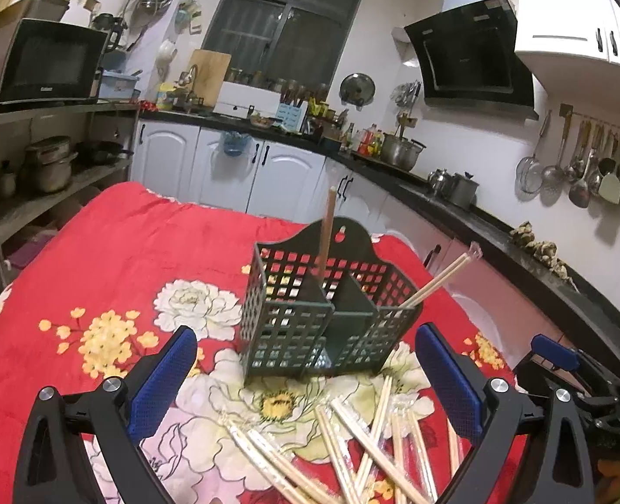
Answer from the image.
### Now determine: the surface at x=348, y=239 or the surface at x=260, y=263, which is farther from the camera?
the surface at x=348, y=239

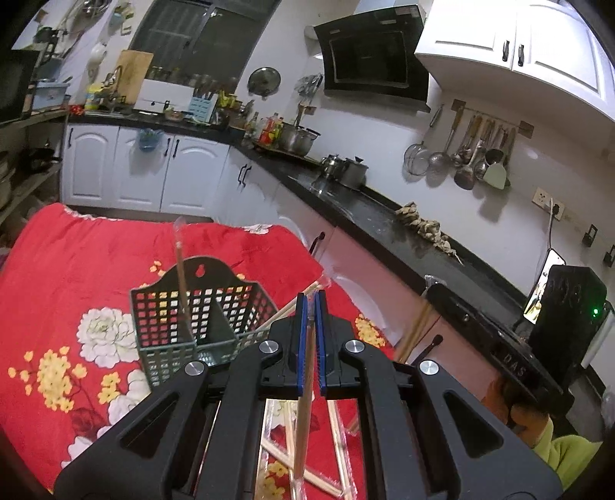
### Now determine: the surface at x=385, y=252 or the surface at x=393, y=122, which is farther from the camera?
the surface at x=393, y=122

